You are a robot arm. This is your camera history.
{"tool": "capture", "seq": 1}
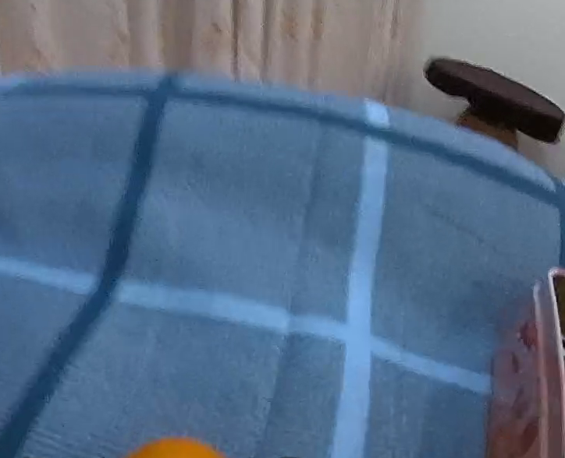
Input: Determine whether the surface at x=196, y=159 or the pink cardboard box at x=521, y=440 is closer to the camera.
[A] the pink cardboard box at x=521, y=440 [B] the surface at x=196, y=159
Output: A
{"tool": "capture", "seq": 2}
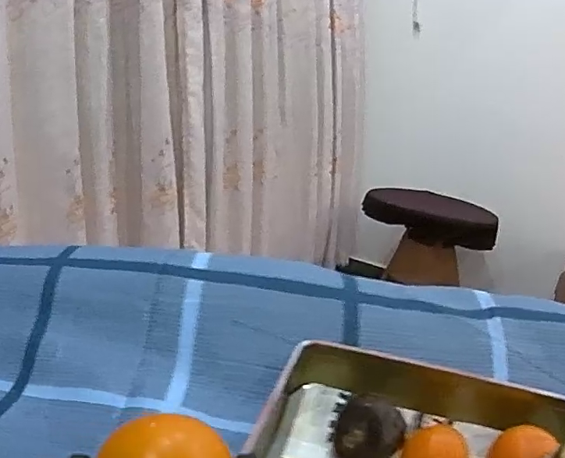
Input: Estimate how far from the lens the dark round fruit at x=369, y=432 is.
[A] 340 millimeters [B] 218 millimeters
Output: B
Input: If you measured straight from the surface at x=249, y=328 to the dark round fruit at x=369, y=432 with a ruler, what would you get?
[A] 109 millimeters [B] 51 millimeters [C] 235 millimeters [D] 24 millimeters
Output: A
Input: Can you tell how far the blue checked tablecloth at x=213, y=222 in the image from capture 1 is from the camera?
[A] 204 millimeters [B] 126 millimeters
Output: A
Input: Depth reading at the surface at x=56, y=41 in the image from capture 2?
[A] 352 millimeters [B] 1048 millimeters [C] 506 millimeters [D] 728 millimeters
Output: B
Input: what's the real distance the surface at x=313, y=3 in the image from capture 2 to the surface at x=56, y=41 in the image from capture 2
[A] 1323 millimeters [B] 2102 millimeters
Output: A
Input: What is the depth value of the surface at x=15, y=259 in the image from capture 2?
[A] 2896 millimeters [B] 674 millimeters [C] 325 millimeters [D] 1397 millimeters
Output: C
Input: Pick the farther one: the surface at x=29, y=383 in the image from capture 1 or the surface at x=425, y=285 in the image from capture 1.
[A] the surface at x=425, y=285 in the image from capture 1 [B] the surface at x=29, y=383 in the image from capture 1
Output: A
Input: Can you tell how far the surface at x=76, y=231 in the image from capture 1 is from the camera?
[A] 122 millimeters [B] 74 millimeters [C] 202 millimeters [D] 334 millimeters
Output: C
